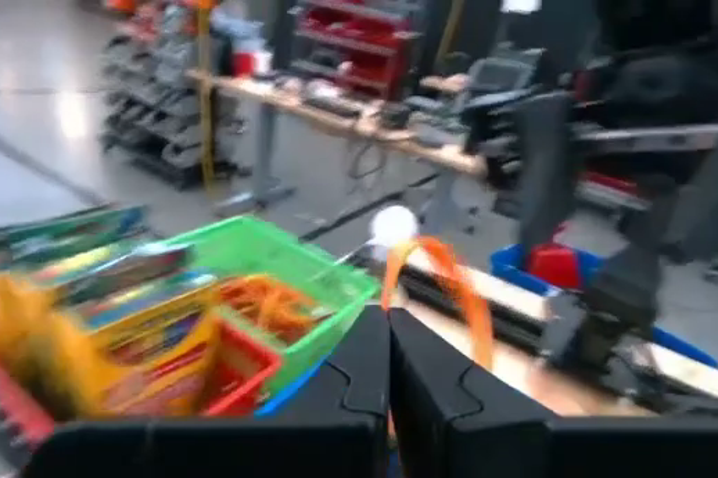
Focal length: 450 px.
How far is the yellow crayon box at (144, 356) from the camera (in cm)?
23.2
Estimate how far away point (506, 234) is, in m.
3.17
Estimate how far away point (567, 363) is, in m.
0.60
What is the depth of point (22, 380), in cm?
24.2
